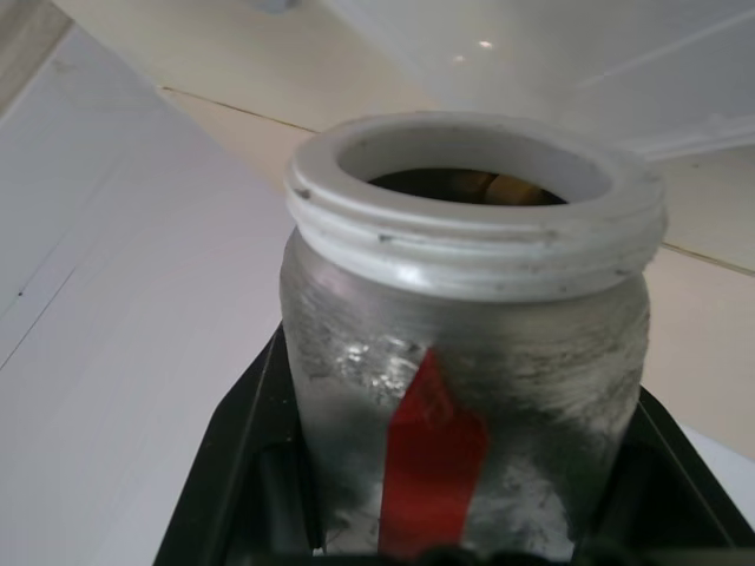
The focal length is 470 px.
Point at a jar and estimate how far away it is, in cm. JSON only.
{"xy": [525, 297], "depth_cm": 5.2}
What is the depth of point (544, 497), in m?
0.058
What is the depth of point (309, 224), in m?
0.055
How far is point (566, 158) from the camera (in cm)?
6.2
